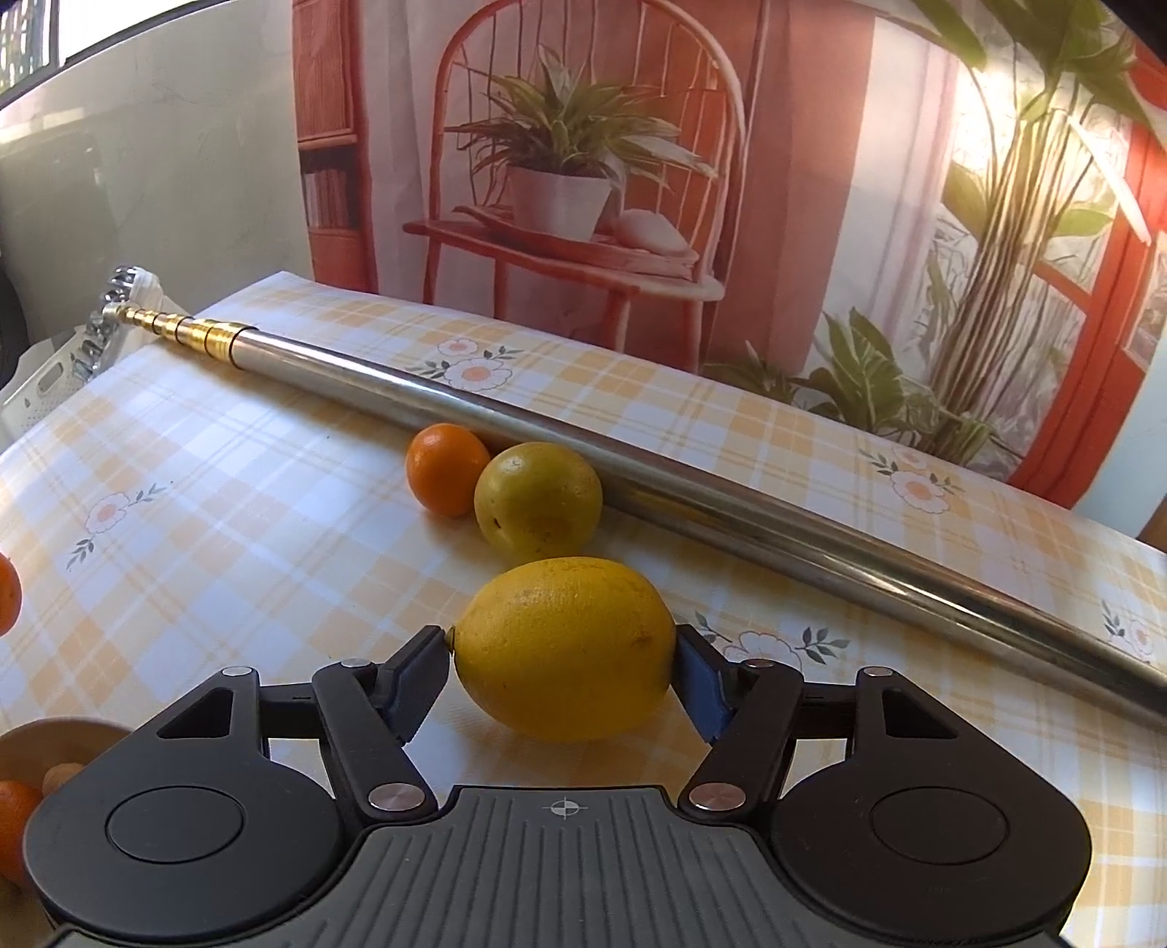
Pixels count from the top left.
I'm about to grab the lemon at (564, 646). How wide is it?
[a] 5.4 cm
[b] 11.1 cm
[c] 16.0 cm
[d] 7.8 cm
a
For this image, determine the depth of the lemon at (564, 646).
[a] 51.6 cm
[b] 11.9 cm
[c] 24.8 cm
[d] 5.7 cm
b
